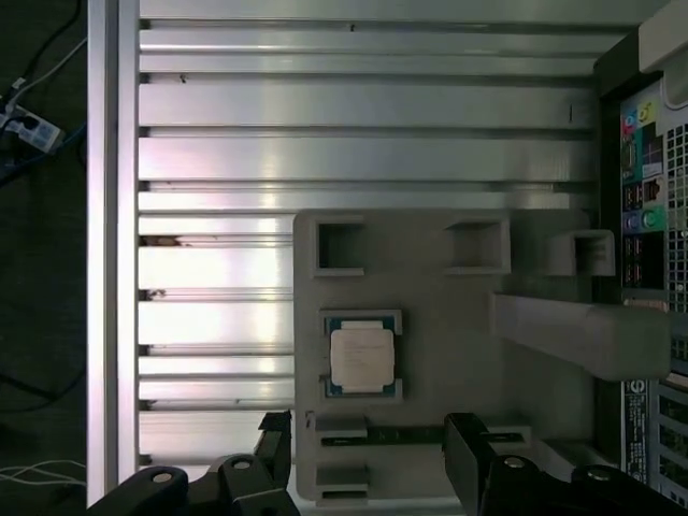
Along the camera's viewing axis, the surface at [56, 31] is 112 centimetres out.
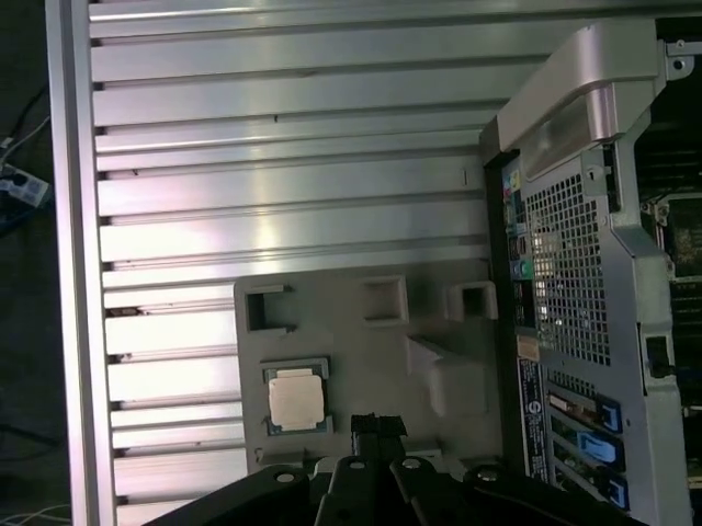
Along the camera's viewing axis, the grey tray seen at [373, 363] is 37 centimetres out.
